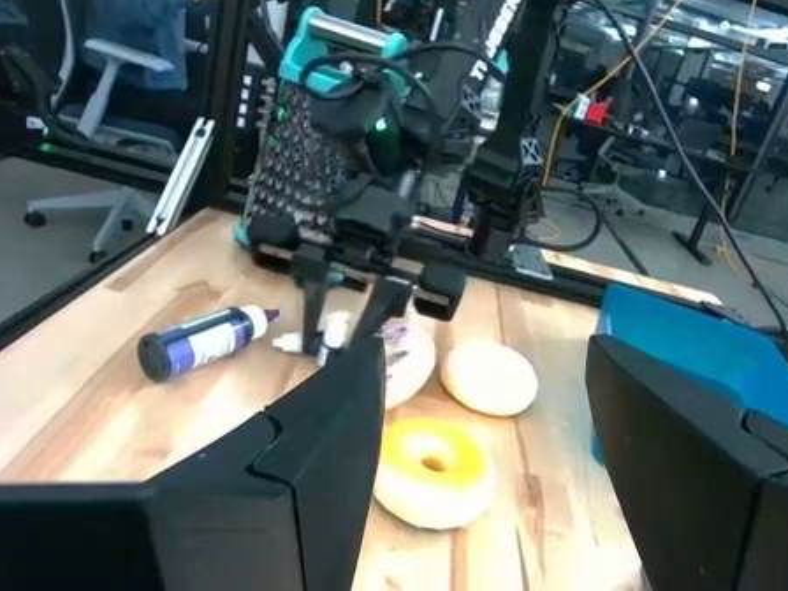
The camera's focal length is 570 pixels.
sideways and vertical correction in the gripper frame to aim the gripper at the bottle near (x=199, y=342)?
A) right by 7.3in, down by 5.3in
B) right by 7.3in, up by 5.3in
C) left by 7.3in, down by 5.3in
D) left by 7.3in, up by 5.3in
C
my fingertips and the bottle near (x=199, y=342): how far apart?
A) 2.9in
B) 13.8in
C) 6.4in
B
